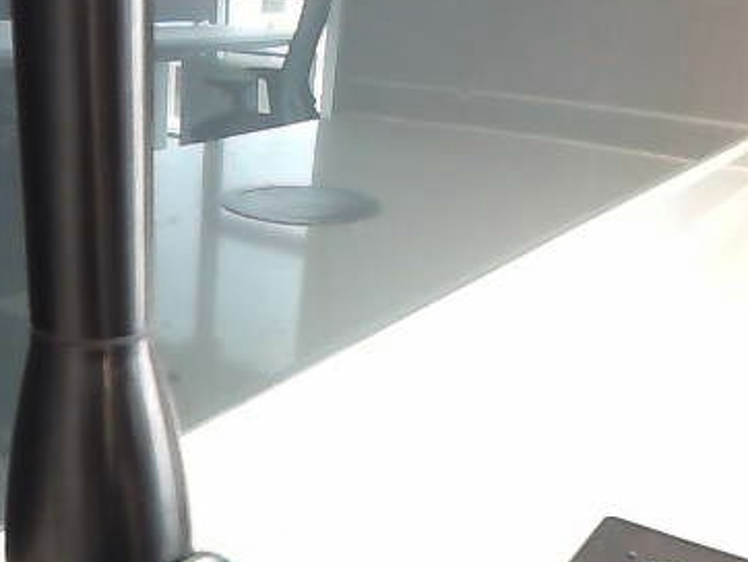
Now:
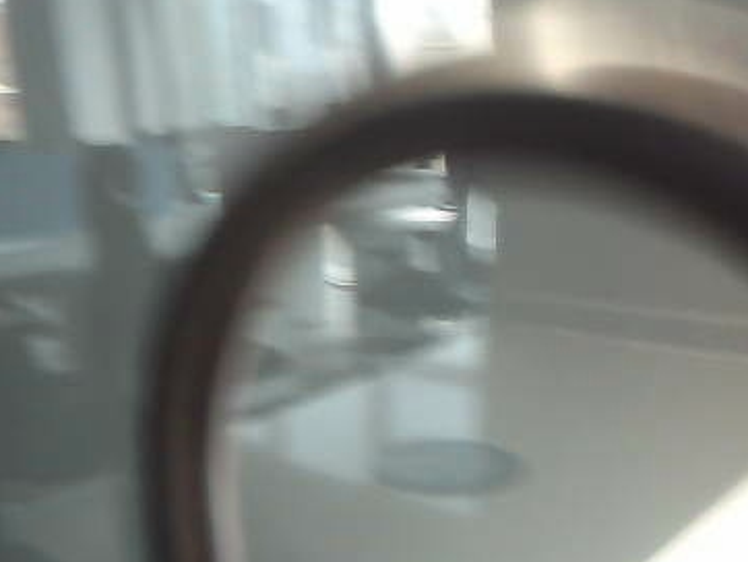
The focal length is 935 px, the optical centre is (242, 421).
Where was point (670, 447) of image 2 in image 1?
[565, 110]
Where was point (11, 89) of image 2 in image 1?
out of view
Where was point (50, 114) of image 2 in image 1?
out of view
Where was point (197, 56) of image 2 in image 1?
out of view
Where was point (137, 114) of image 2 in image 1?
out of view
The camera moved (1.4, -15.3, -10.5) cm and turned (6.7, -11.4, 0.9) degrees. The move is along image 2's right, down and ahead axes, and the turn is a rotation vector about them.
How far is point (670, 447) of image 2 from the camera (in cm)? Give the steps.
Match in image 1: (565, 110)
Lens distortion: small
Corrected for the turn = (565, 110) rotated by (-6.7, 11.4, -0.9) degrees = (772, 198)
Parallax in y = 198 - 447 = -249 px
Pixels from centre = 198 - 421 = -223 px
Depth = (focal length * move down - pixels from centre * move ahead) / parallax = (935 * (-15.3) - (-223) * (-10.5)) / (-249) = (-14305.5 - 2341.5) / (-249) = -16647 / (-249) = 66.9 cm
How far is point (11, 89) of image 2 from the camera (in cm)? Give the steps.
Match in image 1: out of view, so can't triangulate
Depth ≈ 27.2 cm
